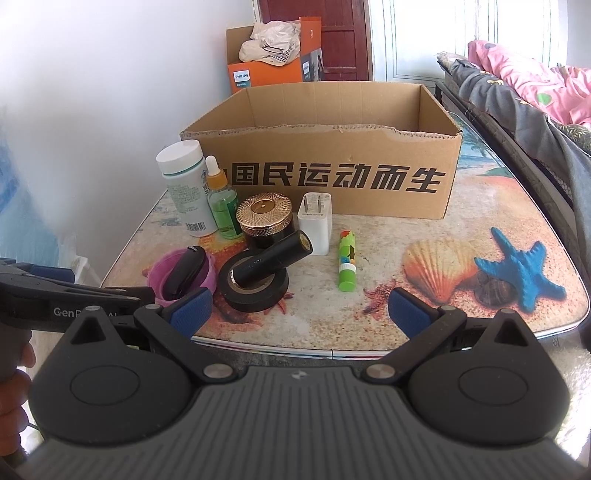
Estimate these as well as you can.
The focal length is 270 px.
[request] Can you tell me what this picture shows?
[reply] A black gripper is in front of a beach-patterned table that holds a cardboard box and a group of small items, with a bed and another box in the background.
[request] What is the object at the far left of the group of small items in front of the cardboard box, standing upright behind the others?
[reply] It is a white plastic bottle with a white cap.
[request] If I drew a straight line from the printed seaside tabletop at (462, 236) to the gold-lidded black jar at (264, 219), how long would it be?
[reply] 217mm
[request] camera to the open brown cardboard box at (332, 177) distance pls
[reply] 289mm
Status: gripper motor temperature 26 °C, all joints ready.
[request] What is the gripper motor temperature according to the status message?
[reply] 26 °C
